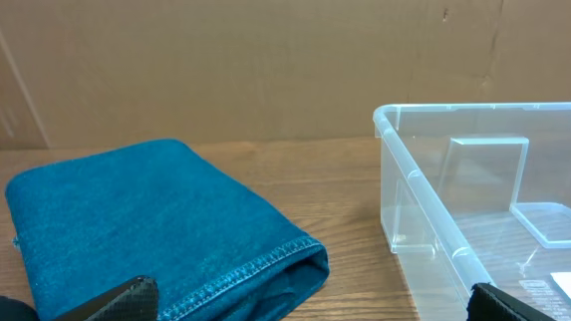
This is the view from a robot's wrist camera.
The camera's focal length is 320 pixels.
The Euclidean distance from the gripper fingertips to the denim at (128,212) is 268 mm.
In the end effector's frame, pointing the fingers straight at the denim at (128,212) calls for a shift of 172 mm left and 88 mm down.
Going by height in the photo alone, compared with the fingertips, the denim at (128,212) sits higher.
